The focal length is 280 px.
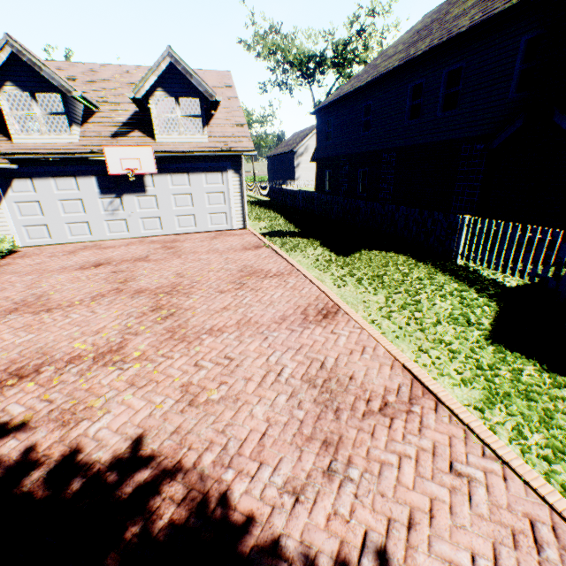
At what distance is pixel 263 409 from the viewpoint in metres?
3.80

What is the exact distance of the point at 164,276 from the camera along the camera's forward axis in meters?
8.20

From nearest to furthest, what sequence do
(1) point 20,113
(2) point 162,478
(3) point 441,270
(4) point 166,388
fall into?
(2) point 162,478
(4) point 166,388
(3) point 441,270
(1) point 20,113

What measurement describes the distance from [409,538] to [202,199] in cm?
1310

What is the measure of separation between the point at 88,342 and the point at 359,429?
487 cm

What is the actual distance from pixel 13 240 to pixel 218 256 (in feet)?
27.2

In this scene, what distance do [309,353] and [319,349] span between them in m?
0.21

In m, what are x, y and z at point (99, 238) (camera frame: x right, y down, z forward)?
(-8.03, -1.95, 12.38)

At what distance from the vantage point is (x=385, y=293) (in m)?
6.70

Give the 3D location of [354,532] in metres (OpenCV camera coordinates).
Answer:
(0.65, 2.28, 2.59)

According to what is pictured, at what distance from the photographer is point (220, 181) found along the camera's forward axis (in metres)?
13.0

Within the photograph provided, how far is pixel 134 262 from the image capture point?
376 inches

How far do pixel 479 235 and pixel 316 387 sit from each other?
6.51 metres

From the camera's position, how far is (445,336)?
206 inches

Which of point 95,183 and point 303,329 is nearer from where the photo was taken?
point 303,329

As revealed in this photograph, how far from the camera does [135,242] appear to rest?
39.7 ft

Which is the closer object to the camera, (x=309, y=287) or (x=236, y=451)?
(x=236, y=451)

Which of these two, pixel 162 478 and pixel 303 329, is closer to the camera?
pixel 162 478

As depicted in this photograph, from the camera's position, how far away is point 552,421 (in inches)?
142

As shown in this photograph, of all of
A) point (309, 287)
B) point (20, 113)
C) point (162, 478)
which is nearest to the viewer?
point (162, 478)

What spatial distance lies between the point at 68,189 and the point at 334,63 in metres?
35.3

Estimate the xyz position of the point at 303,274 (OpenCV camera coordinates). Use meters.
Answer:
(0.59, -0.24, 7.97)

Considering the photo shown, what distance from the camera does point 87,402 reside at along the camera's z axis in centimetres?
390
